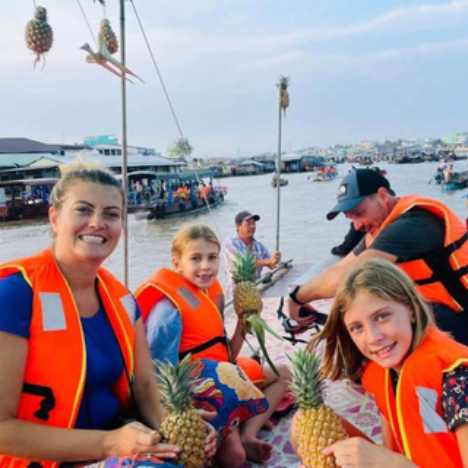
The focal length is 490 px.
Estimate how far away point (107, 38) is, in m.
3.383
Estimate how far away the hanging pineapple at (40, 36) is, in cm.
289.6
